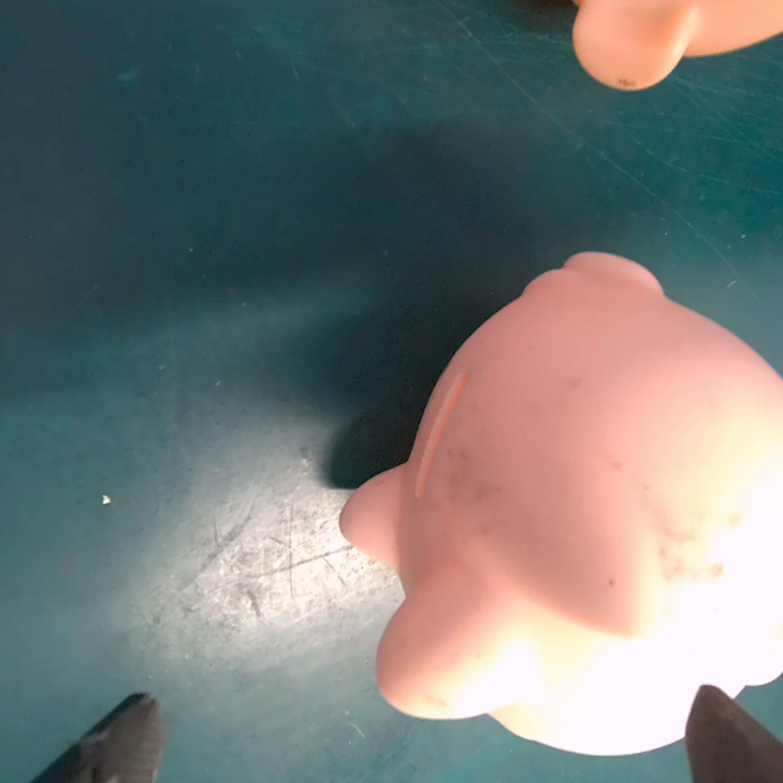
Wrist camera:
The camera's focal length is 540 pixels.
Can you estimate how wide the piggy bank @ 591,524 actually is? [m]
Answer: about 0.097 metres
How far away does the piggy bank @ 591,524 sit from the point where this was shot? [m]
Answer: about 0.102 metres
